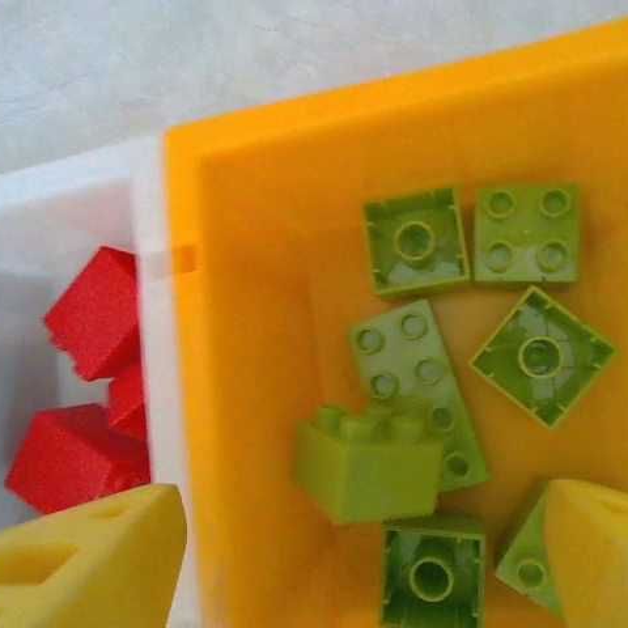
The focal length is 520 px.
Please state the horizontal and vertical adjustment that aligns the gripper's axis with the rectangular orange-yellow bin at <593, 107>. 5.1 centimeters right, 6.4 centimeters up.
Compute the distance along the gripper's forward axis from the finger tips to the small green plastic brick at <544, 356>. Approx. 6.7 centimeters.
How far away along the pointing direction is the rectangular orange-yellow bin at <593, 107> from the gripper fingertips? Approx. 5.4 centimeters.
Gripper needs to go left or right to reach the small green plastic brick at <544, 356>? Right.
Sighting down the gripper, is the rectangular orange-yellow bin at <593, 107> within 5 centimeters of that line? No.
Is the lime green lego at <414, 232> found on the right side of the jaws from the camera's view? Yes.
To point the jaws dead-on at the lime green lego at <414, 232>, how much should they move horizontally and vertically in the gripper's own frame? 1.8 centimeters right, 2.2 centimeters up.
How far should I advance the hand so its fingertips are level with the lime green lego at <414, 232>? Approx. 9.6 centimeters.
